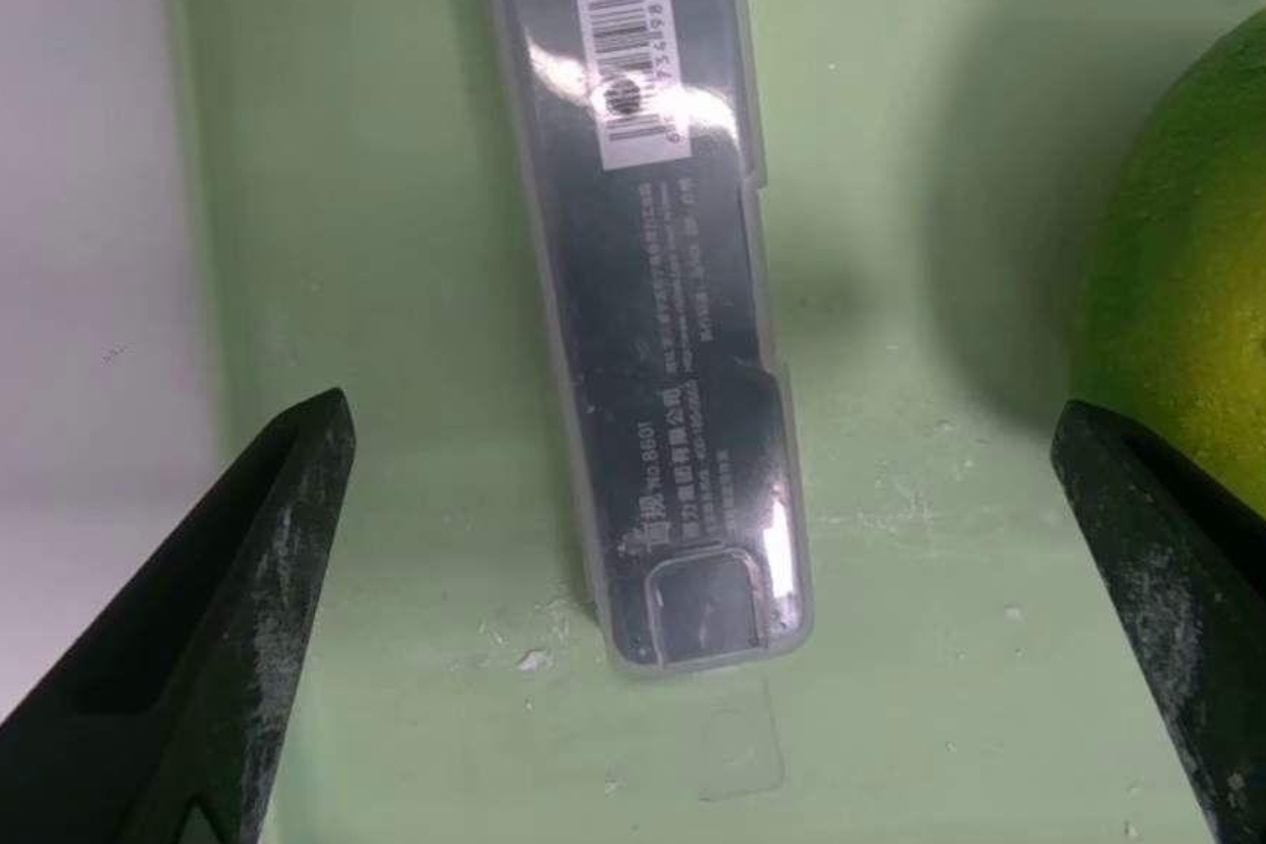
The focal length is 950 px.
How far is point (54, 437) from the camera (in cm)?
15.6
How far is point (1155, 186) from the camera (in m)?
0.122
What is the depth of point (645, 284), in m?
0.143
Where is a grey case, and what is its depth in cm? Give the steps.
Pixel: (649, 304)
Endpoints: (547, 301), (762, 273)
Span in pixels = sqrt((762 - 547)^2 + (301 - 273)^2) = 217 px
Actual span: about 3.3 cm
Distance = focal length * actual span / span in pixels = 950 * 3.3 / 217 = 14.4 cm
